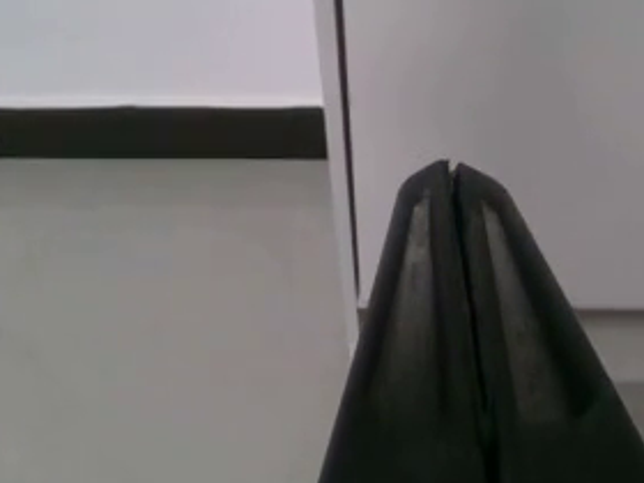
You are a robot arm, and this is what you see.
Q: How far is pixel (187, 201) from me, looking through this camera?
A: approx. 68.6 cm
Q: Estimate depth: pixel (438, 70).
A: approx. 32.1 cm
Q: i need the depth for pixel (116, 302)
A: approx. 63.6 cm
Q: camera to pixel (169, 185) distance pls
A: approx. 69.7 cm
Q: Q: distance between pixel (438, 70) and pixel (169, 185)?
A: approx. 42.1 cm
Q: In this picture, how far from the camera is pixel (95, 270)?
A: approx. 65.4 cm
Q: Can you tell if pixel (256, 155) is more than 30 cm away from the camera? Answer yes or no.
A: yes
